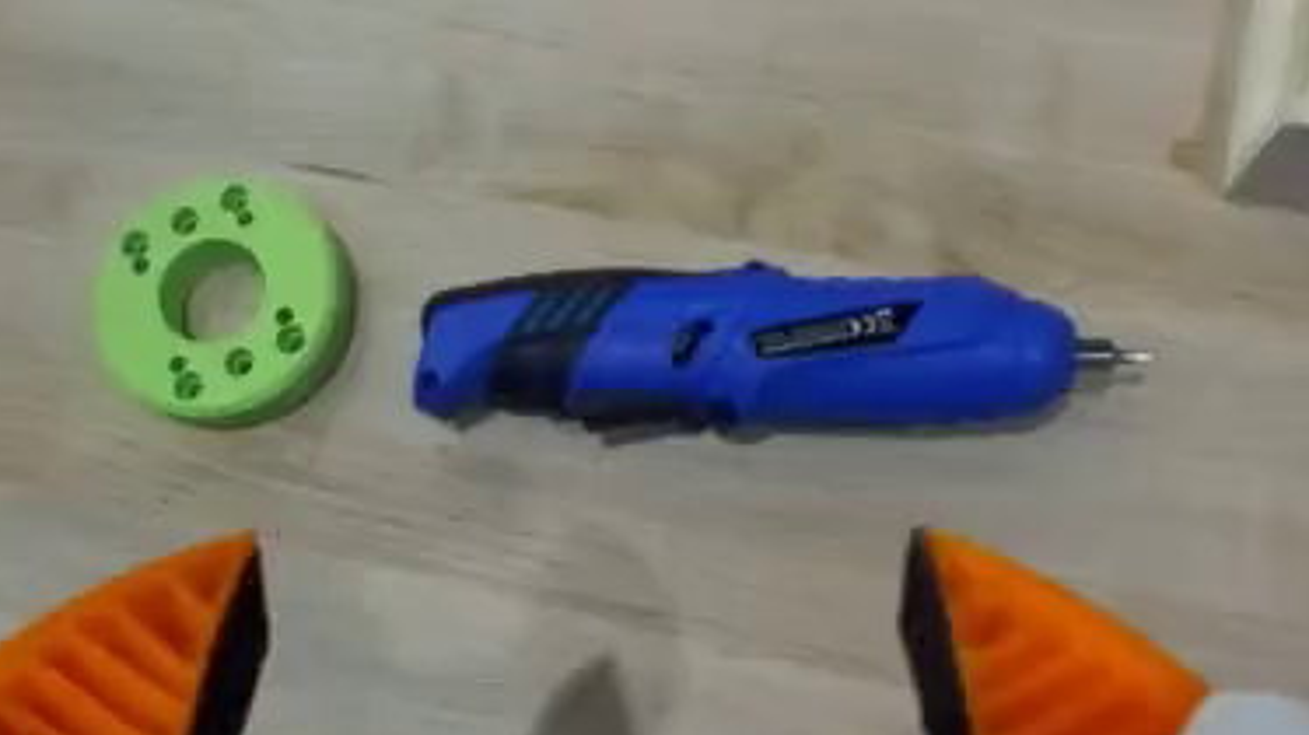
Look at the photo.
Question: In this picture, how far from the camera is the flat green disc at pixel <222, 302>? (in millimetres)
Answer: 458 mm

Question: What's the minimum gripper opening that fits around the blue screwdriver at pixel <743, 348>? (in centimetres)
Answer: 5.1 cm

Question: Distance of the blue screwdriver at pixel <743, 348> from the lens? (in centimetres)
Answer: 38.7 cm

